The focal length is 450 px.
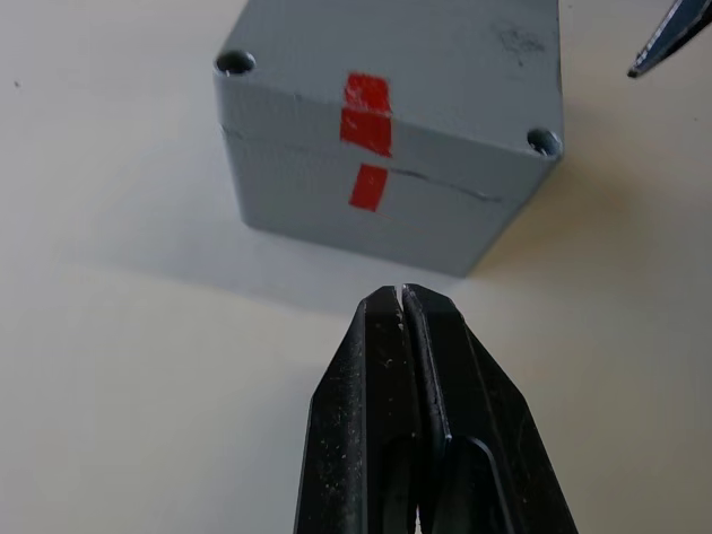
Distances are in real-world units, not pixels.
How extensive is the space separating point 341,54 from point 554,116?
0.049 m

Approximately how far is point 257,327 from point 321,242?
0.033 metres

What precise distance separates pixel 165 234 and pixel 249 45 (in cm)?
6.1

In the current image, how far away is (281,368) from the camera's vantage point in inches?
4.59

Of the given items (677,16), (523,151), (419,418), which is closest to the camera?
(419,418)

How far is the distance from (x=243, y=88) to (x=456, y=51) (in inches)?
2.00

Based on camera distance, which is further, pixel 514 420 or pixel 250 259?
pixel 250 259

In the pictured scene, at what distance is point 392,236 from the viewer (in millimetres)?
127

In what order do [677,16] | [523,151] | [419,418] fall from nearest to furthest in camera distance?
[419,418] < [523,151] < [677,16]

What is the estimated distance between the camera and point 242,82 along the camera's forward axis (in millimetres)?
90

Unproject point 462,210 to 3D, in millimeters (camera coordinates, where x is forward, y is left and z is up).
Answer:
(111, -27, 14)

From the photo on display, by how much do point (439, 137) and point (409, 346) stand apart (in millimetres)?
46

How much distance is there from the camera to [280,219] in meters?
0.129

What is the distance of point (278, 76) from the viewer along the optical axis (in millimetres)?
93

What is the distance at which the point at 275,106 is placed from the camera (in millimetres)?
94

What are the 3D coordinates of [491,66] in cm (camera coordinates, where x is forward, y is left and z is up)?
(10.4, -3.2, 4.8)

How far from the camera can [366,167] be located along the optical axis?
10.4 cm

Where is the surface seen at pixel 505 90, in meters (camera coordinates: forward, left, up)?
(0.100, -0.034, 0.040)

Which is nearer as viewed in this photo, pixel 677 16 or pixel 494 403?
pixel 494 403

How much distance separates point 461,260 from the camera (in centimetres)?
13.1

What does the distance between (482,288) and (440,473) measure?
84 millimetres

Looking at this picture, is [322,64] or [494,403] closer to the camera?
[494,403]

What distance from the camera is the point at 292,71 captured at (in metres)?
0.094
